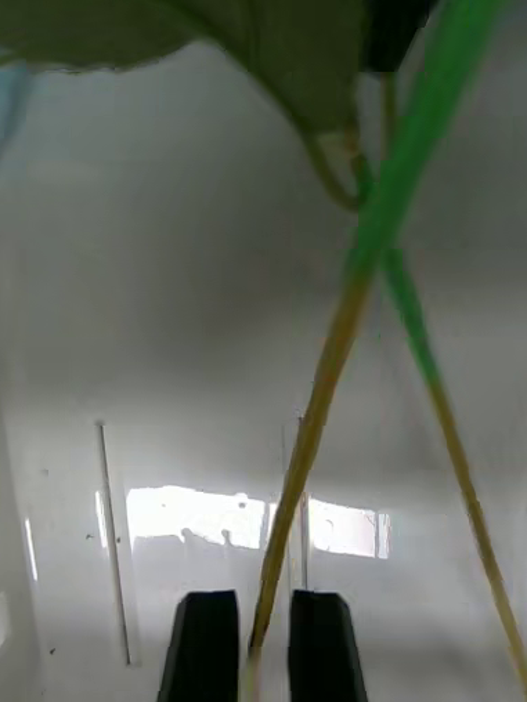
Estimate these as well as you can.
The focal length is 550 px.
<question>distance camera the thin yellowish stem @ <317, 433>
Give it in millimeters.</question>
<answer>Close to 143 millimeters.</answer>
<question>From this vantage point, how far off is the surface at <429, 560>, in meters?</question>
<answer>Approximately 0.150 meters.</answer>
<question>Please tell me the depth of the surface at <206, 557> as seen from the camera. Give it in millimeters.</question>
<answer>The surface at <206, 557> sits about 155 millimeters away.</answer>
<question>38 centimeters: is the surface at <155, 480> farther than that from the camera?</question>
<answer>no</answer>
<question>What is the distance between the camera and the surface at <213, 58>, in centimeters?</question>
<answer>Its depth is about 12.5 centimeters.</answer>
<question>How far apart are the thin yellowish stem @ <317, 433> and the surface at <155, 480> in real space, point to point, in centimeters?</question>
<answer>~4.7 centimeters</answer>
